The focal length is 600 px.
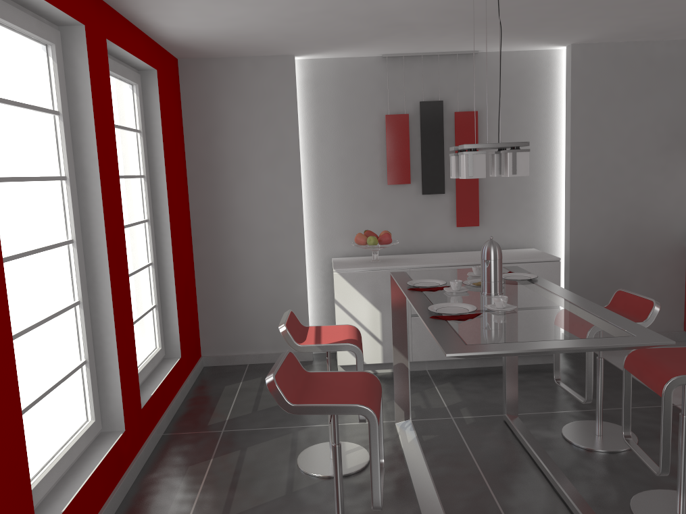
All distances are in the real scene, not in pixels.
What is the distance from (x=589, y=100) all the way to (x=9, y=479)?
486cm

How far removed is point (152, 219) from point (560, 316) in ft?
9.75

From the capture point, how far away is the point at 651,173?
515 centimetres

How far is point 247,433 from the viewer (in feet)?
12.6

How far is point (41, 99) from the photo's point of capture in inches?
107

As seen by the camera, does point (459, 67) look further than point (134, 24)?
Yes

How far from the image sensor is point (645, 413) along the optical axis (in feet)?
12.7

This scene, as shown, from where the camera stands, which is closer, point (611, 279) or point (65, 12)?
point (65, 12)

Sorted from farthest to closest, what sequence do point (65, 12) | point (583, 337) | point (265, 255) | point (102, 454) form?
point (265, 255), point (102, 454), point (65, 12), point (583, 337)

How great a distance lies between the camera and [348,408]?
91.1 inches

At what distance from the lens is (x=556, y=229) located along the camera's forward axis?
17.7 ft

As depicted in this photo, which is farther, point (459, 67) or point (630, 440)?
point (459, 67)

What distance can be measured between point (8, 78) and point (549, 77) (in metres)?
4.29

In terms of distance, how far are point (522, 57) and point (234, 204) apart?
110 inches

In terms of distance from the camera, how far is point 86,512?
269 centimetres

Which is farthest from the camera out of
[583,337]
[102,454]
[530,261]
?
[530,261]

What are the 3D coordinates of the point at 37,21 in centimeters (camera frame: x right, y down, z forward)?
(-137, -105, 268)

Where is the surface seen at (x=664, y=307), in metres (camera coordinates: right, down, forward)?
(2.85, 0.45, 5.32)

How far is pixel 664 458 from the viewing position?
99.0 inches

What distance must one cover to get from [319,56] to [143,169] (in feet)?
5.94

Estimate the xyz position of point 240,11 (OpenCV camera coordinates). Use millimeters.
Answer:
(-607, -1459, 3561)

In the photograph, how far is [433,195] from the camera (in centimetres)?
532

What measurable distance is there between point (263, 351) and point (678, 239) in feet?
12.4
